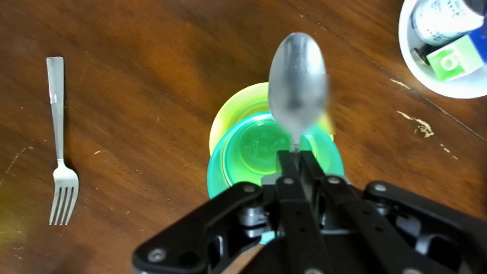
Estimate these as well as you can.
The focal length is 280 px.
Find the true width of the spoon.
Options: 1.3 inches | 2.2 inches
1.3 inches

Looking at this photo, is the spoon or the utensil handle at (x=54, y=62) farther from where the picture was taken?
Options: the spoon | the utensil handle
the utensil handle

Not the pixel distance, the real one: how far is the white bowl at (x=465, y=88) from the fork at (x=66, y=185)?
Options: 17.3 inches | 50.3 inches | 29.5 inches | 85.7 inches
17.3 inches

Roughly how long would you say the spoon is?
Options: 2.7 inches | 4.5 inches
2.7 inches

